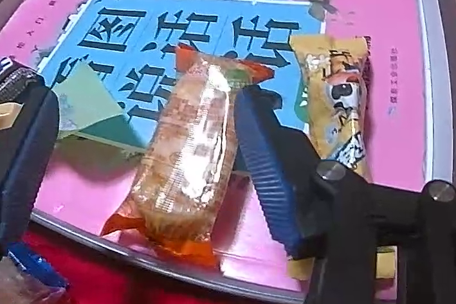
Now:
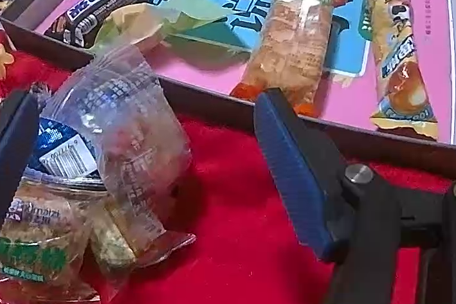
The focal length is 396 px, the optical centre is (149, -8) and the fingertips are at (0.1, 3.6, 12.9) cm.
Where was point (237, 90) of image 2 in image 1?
[109, 224]
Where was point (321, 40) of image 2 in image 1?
[225, 149]
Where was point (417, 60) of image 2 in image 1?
[367, 164]
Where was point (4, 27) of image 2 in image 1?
out of view
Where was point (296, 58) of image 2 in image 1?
[185, 179]
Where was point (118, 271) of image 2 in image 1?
out of view
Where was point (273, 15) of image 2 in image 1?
[165, 113]
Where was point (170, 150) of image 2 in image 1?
out of view
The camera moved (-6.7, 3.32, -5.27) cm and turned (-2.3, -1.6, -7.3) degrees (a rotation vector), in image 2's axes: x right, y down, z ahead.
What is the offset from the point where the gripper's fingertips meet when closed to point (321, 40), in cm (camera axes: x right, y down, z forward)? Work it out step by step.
Same point in image 1: (225, 149)
Lens distortion: too large to triangulate
Depth ≈ 19.9 cm
Right of the camera ≈ 9.3 cm
Down from the camera ≈ 2.6 cm
From the fingertips = (right, down, depth) − fingertips = (9.3, 2.6, 19.9) − (0.1, 3.6, 12.9) = (9.2, -1.0, 7.0) cm
Between the fingers? no
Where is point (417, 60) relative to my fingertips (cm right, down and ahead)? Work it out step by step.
Same point in image 1: (367, 164)
Lens distortion: too large to triangulate
Depth ≈ 16.7 cm
Right of the camera ≈ 13.7 cm
Down from the camera ≈ 3.5 cm
From the fingertips = (right, down, depth) − fingertips = (13.7, 3.5, 16.7) − (0.1, 3.6, 12.9) = (13.6, -0.1, 3.8) cm
Between the fingers? no
